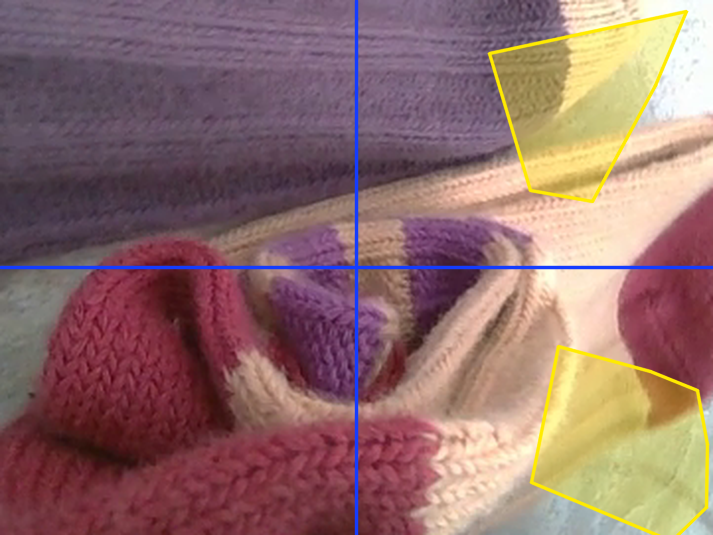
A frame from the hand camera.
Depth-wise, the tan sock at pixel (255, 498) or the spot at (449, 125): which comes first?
It's the tan sock at pixel (255, 498).

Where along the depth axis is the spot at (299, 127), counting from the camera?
0.093 meters, roughly.

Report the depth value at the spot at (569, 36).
The depth is 0.111 meters.

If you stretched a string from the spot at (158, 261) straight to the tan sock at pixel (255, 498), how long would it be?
I get 0.028 meters.

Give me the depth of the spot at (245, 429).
Looks like 0.074 meters.

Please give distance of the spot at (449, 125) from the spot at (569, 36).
I'd say 0.022 meters.

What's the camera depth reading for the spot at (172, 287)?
The spot at (172, 287) sits about 0.079 meters away.

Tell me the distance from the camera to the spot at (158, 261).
Roughly 0.078 meters from the viewpoint.

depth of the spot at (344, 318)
The camera is 0.085 meters from the spot at (344, 318).

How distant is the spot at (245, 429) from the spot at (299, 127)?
They're about 0.037 meters apart.

